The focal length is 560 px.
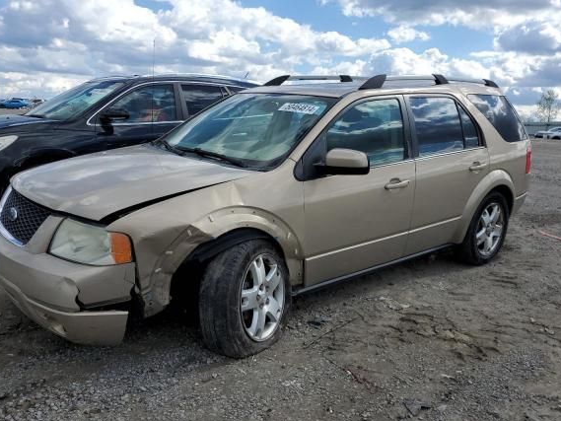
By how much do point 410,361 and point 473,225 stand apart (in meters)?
2.12

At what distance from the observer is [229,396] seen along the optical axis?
121 inches

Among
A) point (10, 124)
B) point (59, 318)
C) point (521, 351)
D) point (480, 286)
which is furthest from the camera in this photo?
point (10, 124)

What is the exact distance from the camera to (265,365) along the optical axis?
343cm

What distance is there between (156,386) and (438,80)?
3.67 m

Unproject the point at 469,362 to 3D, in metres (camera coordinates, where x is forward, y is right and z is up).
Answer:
(3.58, 1.20, -0.96)

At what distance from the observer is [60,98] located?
6955mm

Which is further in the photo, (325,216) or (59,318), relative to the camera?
(325,216)

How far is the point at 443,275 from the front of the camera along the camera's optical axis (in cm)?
523

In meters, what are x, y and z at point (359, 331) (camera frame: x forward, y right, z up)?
(3.96, 0.55, -0.85)

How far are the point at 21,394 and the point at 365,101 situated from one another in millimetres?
2996

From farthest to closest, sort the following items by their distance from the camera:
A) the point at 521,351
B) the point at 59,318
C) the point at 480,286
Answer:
the point at 480,286 → the point at 521,351 → the point at 59,318

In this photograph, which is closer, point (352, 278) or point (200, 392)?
point (200, 392)

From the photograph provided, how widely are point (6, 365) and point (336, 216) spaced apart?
89.3 inches

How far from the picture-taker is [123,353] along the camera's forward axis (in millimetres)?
3510

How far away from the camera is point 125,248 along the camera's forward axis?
9.87 feet

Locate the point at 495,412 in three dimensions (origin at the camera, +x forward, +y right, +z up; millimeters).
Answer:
(3032, 1149, -1080)

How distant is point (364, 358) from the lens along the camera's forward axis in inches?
140

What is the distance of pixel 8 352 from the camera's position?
343 cm

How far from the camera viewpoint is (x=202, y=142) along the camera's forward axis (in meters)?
4.31

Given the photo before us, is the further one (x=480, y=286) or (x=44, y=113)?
(x=44, y=113)

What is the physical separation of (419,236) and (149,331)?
2298mm

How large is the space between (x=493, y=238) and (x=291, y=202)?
2.84m
